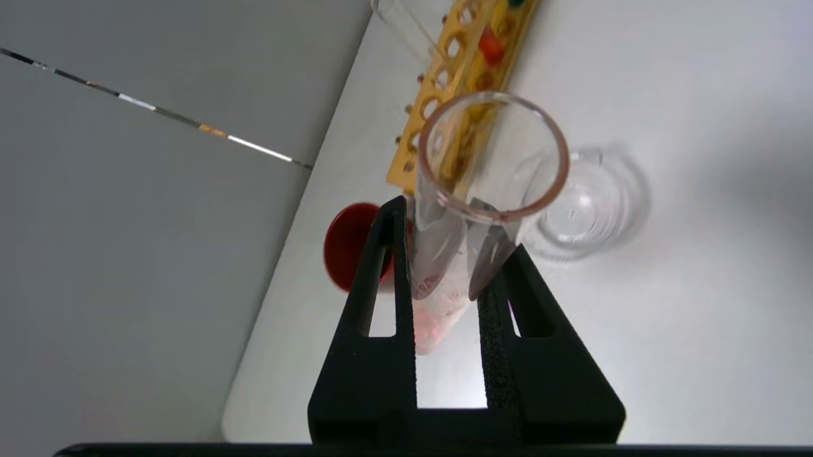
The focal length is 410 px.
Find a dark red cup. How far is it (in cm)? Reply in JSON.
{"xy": [348, 230], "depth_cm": 39.8}
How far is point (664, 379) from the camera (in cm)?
30.7
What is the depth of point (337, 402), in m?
0.070
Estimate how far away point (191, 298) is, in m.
0.475
